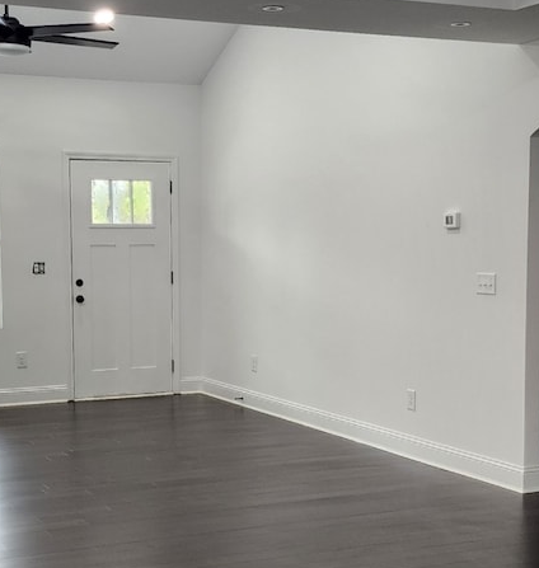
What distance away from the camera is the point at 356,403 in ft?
19.8

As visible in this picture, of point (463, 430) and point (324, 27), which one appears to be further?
point (463, 430)

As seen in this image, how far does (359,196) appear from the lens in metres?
5.96

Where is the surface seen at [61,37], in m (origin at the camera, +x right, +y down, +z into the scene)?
(-1.32, -1.56, 5.38)

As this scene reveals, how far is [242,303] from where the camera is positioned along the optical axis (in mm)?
7345

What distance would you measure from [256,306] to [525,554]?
11.9 feet

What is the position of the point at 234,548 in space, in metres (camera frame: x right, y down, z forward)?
(-0.16, 1.18, 3.91)

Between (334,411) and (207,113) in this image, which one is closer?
(334,411)

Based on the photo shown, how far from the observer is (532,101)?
4663mm

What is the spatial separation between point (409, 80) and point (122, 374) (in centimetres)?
377

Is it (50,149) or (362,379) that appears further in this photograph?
(50,149)

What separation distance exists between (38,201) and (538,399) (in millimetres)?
4461

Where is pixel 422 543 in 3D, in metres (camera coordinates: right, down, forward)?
(0.69, 1.17, 4.01)

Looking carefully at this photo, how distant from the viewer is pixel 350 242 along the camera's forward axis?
6.05m

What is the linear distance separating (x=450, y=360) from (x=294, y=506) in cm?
138

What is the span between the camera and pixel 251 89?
23.2 feet

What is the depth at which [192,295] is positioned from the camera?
7.95 m

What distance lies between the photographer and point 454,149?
5180mm

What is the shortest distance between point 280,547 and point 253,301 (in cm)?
340

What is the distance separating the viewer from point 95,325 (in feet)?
24.9

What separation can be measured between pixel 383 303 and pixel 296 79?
1.91 metres

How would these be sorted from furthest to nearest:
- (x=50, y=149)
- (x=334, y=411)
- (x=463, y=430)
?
(x=50, y=149), (x=334, y=411), (x=463, y=430)

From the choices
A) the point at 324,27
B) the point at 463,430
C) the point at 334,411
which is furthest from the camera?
the point at 334,411
